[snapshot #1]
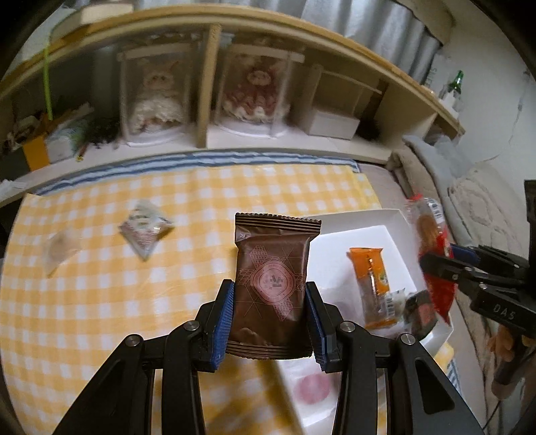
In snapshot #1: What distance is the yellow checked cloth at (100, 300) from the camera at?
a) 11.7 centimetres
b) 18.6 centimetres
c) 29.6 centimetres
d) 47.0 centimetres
b
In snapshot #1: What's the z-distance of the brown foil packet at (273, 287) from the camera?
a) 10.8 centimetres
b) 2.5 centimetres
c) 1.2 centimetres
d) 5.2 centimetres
a
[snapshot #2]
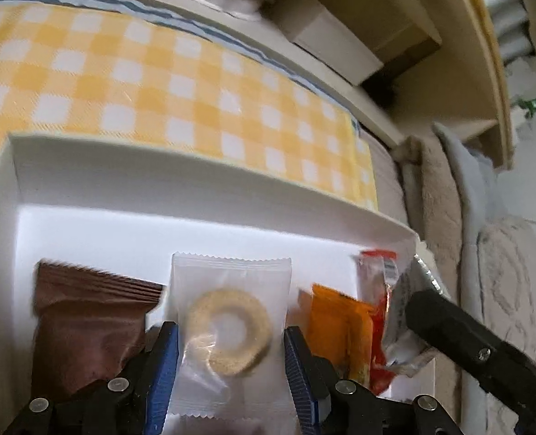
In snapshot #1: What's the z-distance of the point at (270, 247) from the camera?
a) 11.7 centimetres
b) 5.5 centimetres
a
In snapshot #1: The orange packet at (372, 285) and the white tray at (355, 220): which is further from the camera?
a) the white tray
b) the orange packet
a
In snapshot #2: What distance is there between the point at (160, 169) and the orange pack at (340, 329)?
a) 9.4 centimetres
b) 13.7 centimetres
b
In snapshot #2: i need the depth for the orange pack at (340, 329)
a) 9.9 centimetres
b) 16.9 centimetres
b
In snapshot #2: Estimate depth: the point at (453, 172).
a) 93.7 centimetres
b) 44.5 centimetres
b
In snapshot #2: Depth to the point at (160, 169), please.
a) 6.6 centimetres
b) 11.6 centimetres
b
